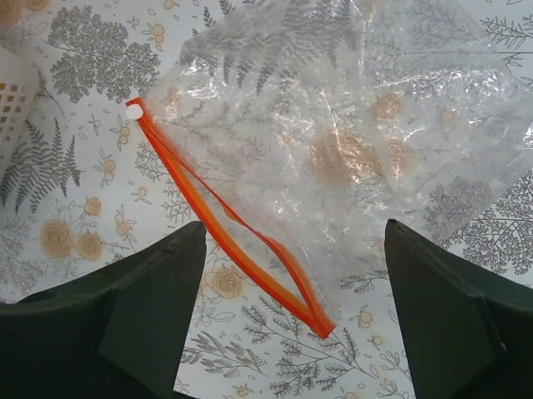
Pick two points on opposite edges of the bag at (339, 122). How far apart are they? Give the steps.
Real size ≈ 24.1 cm
Endpoints: (243, 7), (436, 238)
Size in pixels = √((436 − 243)² + (238 − 7)²) = 301 px
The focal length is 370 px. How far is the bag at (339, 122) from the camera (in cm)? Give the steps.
Distance from the camera = focal length × real size ÷ size in pixels = 370 × 24.1 ÷ 301 = 29.6 cm
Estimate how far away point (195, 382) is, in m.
0.337
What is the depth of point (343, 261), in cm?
29.7
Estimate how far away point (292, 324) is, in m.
0.311
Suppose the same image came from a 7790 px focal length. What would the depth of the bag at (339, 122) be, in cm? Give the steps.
Distance from the camera = focal length × real size ÷ size in pixels = 7790 × 24.1 ÷ 301 = 623.7 cm
